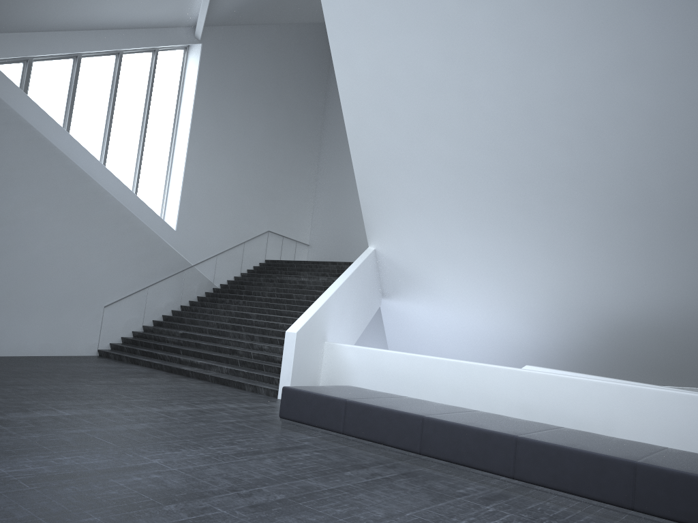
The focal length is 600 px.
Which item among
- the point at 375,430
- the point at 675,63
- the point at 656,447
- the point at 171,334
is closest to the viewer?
the point at 656,447

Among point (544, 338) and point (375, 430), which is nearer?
point (375, 430)

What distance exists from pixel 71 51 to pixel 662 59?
1258 centimetres

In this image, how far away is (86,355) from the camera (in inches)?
600

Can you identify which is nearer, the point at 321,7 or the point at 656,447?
the point at 656,447

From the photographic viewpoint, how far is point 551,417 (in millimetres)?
9798

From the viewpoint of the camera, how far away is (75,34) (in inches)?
565

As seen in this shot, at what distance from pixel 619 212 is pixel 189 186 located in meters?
12.5

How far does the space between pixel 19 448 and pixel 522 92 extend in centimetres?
884

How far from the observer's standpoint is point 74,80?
1500 centimetres

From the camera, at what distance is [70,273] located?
14629 mm

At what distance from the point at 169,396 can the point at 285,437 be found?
3.19m

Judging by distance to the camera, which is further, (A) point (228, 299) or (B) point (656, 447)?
(A) point (228, 299)

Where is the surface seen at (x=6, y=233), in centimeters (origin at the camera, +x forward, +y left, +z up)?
(1303, 739, 60)

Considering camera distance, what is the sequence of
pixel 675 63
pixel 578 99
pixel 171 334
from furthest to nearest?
pixel 171 334, pixel 578 99, pixel 675 63

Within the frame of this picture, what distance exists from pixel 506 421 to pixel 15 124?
38.9ft

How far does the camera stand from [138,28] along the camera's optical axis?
16.1m

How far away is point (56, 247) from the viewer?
14.2 metres

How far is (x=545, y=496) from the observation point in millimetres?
6026

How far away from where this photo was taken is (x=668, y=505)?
5327 mm

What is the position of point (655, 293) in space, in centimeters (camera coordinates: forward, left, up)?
(1133, -574, -59)

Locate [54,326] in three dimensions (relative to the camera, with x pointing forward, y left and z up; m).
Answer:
(14.29, 6.97, -1.54)

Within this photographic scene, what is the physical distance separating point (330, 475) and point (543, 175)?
7.34m
